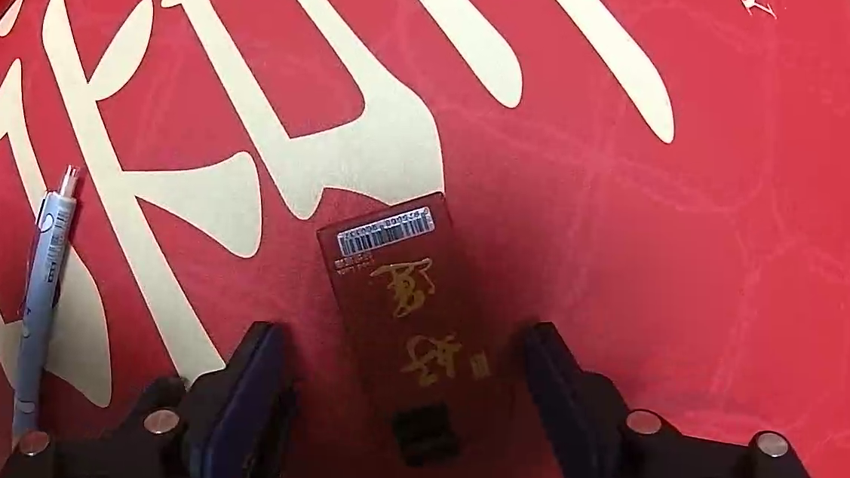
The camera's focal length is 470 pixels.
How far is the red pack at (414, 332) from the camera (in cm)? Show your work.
Real size ≈ 3.1 cm
Edge pixels: (355, 353), (476, 312)
Size in pixels = √((476 − 355)² + (353 − 312)²) = 128 px
Distance = focal length × real size ÷ size in pixels = 470 × 3.1 ÷ 128 = 11.4 cm
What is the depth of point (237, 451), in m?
0.076
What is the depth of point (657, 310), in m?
0.124
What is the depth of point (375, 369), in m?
0.110
